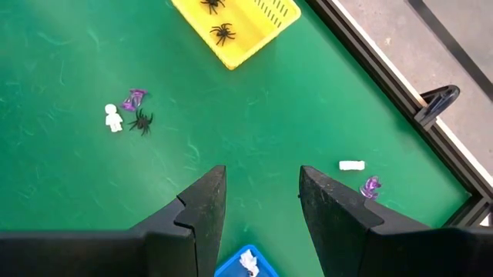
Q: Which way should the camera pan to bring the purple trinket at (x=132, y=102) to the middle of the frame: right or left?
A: left
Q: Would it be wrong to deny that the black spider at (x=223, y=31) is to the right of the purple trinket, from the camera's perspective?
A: yes
